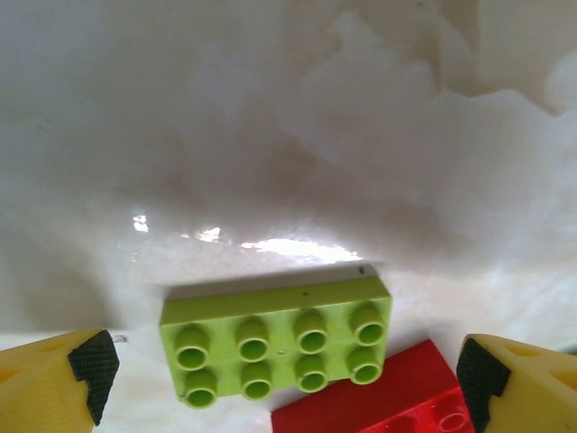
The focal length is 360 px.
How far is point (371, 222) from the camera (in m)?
0.097
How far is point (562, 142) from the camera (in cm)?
9.5
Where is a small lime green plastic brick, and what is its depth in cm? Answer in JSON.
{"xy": [255, 343], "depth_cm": 9.9}
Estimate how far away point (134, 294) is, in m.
0.097
